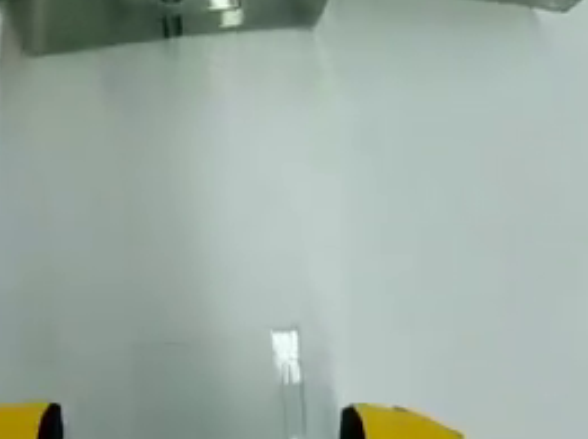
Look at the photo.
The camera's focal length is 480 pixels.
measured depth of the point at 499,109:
17.8 cm
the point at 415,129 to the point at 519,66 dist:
6.9 cm
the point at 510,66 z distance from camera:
18.6 cm
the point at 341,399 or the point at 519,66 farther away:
The point at 519,66
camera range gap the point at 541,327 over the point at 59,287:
2.8 cm
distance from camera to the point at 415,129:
16.8 cm
